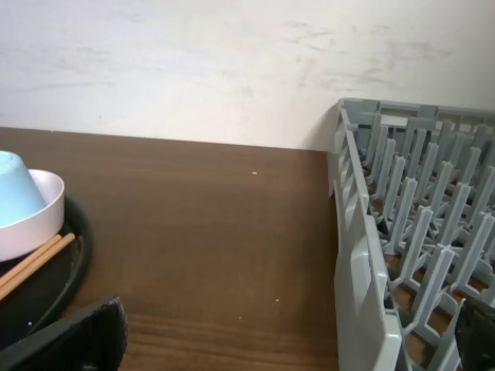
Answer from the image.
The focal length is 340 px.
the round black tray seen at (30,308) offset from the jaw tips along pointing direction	15.0 centimetres
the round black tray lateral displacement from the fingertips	left by 22.2 centimetres
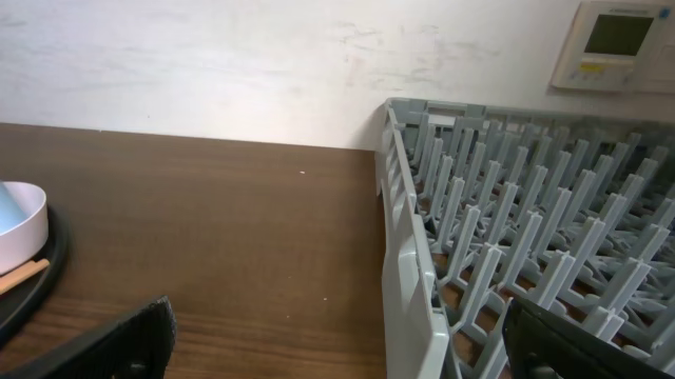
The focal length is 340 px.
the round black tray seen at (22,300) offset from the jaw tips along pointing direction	14.9 centimetres
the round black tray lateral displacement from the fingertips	left by 26.6 centimetres
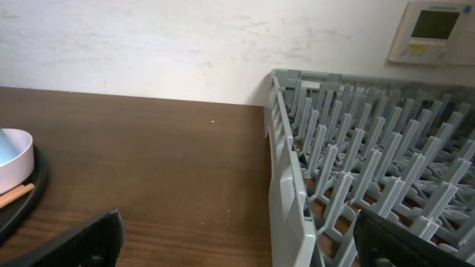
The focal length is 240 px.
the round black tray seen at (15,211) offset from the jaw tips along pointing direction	14.8 centimetres
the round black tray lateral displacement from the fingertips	left by 26.5 centimetres
